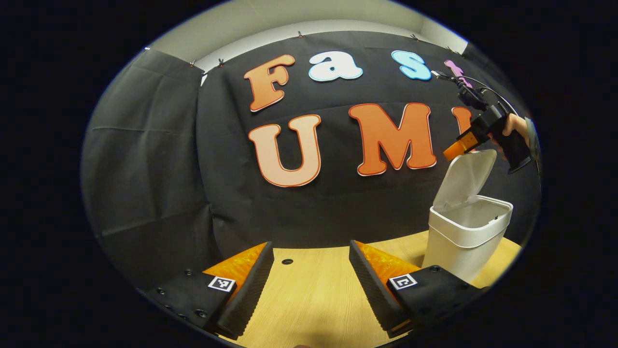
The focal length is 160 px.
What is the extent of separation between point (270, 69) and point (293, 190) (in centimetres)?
64.9

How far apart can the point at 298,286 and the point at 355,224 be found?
14.20 inches

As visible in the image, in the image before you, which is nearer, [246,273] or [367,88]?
[246,273]

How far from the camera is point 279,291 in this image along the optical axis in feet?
1.12

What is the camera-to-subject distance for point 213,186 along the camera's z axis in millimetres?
590

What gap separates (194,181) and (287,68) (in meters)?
0.70

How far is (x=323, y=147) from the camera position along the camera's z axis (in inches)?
22.11

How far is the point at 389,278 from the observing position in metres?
0.07

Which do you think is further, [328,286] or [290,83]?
[290,83]

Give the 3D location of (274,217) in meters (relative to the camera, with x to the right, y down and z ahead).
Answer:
(-0.154, 0.207, 0.670)

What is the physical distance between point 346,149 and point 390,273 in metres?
0.52

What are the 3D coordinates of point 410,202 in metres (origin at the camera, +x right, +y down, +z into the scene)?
(0.420, 0.114, 0.527)

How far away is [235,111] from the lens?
617mm

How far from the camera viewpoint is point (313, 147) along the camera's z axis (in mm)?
565

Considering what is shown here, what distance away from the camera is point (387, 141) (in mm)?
504

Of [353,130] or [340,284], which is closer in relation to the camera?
[340,284]

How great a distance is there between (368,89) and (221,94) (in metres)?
0.69

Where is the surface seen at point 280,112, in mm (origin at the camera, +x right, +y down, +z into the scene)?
(-114, -301, 574)

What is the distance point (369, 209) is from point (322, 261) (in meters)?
0.30

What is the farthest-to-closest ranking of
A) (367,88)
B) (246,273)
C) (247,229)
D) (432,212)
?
(247,229)
(367,88)
(432,212)
(246,273)

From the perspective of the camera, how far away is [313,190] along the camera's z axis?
60.3 cm

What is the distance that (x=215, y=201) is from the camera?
1.943 ft

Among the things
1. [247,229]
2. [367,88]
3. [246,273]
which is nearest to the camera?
[246,273]
